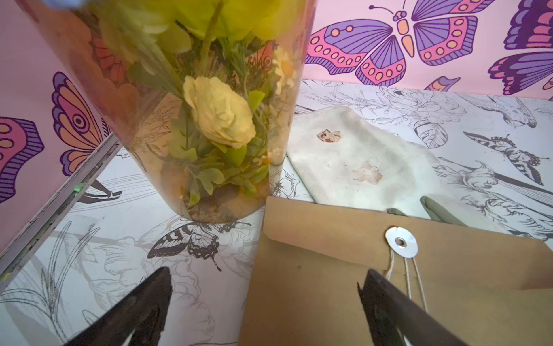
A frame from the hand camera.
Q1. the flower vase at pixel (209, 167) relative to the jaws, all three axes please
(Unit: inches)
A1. 1.6 inches to the left, 1.2 inches up and 2.2 inches forward in the gripper frame.

